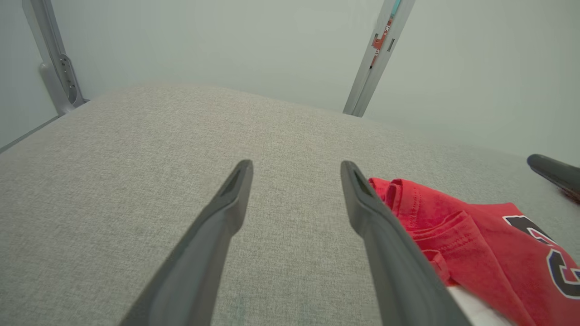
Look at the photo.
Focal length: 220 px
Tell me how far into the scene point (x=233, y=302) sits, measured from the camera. 16.0 centimetres
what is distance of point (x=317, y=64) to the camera 69.0 centimetres
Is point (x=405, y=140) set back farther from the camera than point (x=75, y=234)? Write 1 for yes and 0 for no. 1
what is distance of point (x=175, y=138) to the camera 28.1 centimetres
